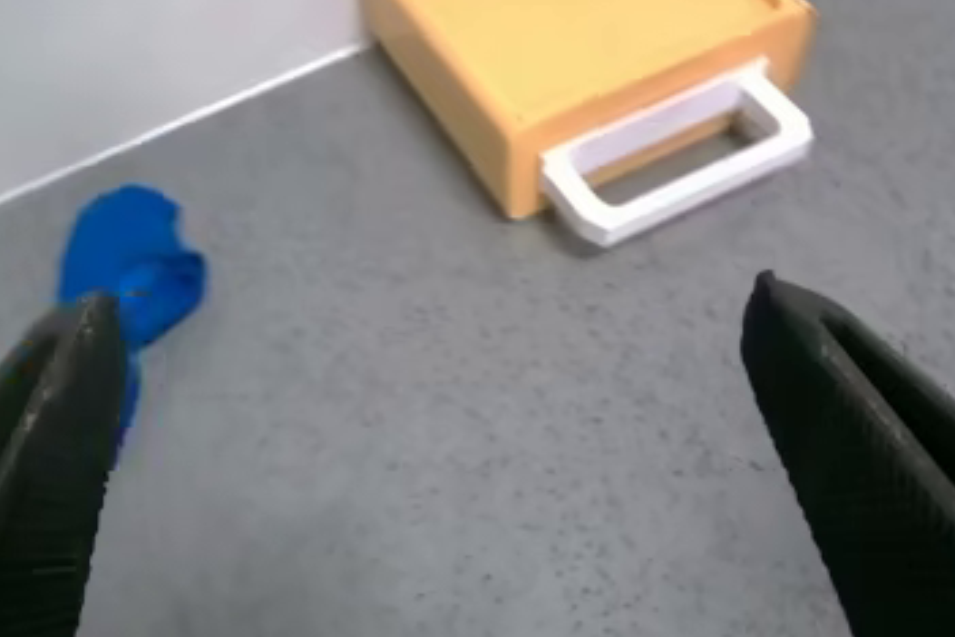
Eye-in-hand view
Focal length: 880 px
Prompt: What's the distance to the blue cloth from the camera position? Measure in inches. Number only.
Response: 20

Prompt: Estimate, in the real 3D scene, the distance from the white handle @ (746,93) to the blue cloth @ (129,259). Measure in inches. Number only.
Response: 15

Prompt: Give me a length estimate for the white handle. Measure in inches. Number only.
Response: 6

